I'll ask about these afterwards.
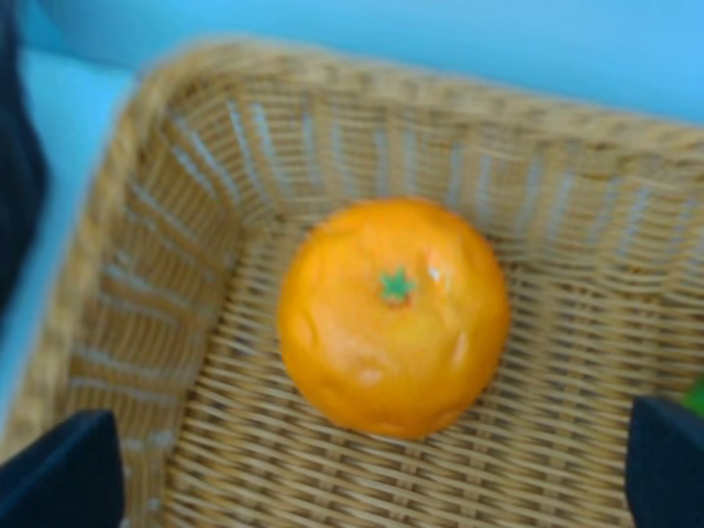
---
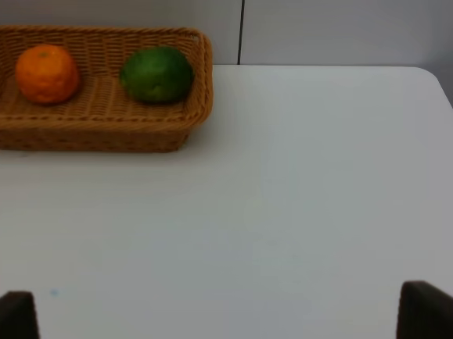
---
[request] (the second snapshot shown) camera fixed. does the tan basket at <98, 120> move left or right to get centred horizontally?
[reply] right
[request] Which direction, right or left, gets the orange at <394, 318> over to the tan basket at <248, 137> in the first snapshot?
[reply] left
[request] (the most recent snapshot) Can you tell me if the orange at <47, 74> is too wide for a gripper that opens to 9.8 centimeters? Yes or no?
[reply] no
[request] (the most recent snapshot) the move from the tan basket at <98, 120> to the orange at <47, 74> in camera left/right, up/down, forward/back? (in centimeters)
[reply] left: 7.5 centimeters, then up: 6.3 centimeters, then forward: 7.1 centimeters
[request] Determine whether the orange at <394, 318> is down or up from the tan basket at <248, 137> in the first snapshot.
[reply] down
